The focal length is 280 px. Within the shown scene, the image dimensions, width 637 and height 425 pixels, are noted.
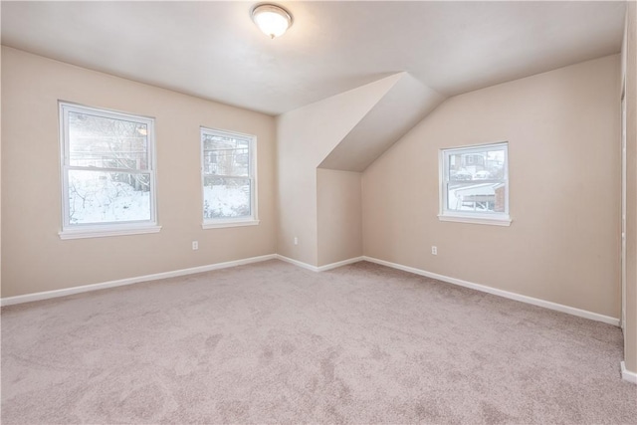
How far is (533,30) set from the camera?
2.21 meters

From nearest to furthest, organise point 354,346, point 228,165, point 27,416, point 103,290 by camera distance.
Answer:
1. point 27,416
2. point 354,346
3. point 103,290
4. point 228,165

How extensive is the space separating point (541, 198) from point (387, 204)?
1.93m

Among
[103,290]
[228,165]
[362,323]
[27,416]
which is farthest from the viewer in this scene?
[228,165]

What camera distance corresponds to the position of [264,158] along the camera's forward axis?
4801 mm

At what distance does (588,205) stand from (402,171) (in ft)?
6.74

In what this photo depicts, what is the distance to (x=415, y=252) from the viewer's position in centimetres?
405

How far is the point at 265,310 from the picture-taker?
2.79 metres

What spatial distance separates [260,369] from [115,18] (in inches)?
113

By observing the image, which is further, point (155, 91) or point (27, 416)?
point (155, 91)

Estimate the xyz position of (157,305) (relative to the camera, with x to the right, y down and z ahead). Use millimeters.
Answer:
(-1672, 963, 2879)

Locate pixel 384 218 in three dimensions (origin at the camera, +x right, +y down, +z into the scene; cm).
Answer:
(106, 10, 442)

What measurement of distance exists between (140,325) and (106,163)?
211 centimetres

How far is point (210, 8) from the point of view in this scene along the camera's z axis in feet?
6.70

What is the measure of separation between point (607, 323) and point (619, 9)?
254 cm

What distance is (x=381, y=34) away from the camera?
7.68 feet

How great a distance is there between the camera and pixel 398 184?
418cm

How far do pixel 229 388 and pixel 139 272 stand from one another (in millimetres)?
2632

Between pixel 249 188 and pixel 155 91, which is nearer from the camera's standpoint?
pixel 155 91

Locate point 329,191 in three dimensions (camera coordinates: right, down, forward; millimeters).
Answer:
(179, -326, 4320)

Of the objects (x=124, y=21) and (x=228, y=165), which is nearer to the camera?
(x=124, y=21)

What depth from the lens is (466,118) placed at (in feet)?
11.2

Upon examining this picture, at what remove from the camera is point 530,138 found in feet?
9.61
